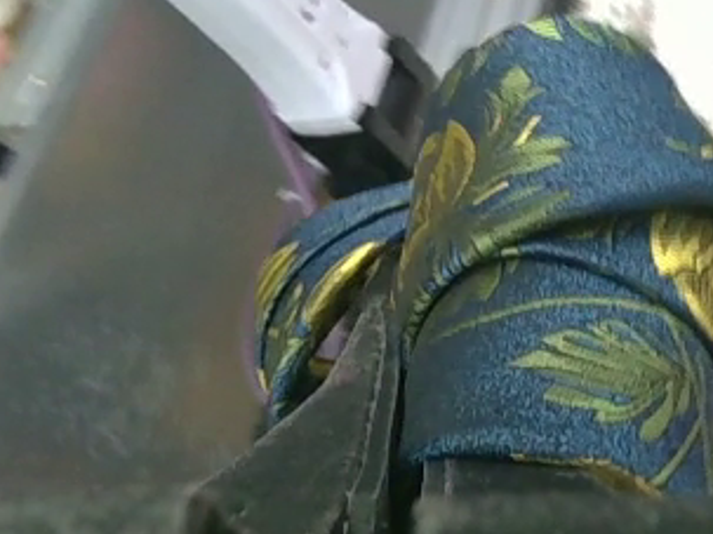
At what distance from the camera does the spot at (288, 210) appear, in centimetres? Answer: 71.8
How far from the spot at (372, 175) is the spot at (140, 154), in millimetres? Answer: 348
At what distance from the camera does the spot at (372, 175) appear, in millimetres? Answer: 559
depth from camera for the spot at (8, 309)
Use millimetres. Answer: 837
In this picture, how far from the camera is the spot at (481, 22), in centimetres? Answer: 70.8
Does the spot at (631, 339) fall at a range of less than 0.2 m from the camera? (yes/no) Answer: yes
